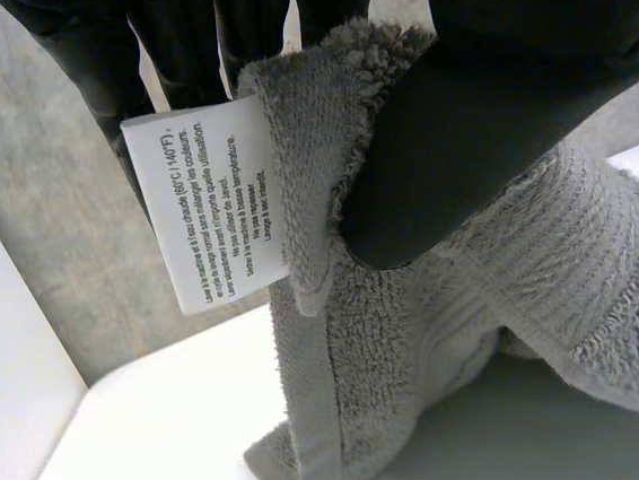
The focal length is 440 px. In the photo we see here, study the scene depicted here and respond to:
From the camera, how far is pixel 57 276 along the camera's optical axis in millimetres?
581

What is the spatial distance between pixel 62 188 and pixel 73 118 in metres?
0.089

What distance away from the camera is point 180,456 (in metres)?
0.367

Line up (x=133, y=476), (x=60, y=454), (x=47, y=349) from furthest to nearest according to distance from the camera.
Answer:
(x=47, y=349), (x=60, y=454), (x=133, y=476)

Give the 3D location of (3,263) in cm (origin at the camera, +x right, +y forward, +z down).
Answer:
(-38.6, 53.3, 2.9)

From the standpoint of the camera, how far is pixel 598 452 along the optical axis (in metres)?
0.235

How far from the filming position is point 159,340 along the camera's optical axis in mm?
625

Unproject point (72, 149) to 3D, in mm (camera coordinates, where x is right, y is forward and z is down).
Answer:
(-311, 556, -114)

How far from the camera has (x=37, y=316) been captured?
556 millimetres

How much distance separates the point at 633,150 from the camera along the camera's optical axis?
707 mm

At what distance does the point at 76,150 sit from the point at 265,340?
1.109ft

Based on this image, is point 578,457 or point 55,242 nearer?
point 578,457

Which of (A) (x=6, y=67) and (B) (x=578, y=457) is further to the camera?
(A) (x=6, y=67)

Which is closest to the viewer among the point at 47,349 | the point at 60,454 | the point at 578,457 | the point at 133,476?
the point at 578,457

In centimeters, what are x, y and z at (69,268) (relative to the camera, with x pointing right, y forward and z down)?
(-33.3, 58.2, 3.8)

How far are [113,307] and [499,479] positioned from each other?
53.1cm

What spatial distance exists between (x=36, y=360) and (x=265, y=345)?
10.69 inches

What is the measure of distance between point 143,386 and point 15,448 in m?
0.139

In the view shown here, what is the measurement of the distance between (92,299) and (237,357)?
0.239 meters

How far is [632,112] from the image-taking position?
2.355 feet

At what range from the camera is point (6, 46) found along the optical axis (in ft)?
1.700

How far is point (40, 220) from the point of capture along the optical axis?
563 mm

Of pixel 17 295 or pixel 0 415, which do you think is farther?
pixel 17 295
